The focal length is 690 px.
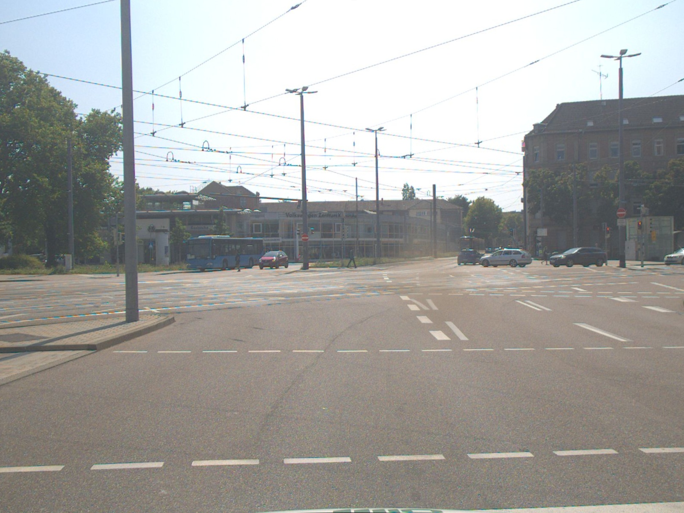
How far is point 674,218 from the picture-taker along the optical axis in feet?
256

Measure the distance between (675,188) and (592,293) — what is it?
6009cm

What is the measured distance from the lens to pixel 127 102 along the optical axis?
14034 mm

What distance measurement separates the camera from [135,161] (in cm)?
1418

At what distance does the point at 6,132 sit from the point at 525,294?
53.7 m

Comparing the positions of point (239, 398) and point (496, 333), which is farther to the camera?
point (496, 333)

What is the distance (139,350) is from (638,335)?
359 inches

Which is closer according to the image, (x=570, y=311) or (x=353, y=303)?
(x=570, y=311)

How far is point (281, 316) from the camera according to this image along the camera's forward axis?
53.8 ft

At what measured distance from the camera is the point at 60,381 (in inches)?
325

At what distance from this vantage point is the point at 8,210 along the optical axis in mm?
64309

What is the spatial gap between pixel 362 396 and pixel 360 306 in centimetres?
1147

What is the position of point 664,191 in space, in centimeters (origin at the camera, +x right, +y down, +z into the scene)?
(3694, -706, 7840)

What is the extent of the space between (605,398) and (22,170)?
62795 millimetres

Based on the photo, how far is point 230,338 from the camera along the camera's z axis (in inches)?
494

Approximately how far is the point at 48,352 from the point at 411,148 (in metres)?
23.2

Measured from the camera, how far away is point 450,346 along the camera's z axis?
450 inches

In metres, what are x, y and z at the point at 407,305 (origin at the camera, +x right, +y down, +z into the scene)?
(1.84, 1.32, 19.29)

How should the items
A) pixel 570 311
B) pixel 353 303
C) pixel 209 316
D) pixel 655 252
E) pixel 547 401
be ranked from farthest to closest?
pixel 655 252, pixel 353 303, pixel 570 311, pixel 209 316, pixel 547 401

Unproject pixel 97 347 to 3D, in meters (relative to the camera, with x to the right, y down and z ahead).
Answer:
(-3.78, 1.34, 10.71)

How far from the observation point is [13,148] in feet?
235

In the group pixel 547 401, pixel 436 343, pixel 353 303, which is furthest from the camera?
pixel 353 303

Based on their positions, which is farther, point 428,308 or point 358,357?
point 428,308
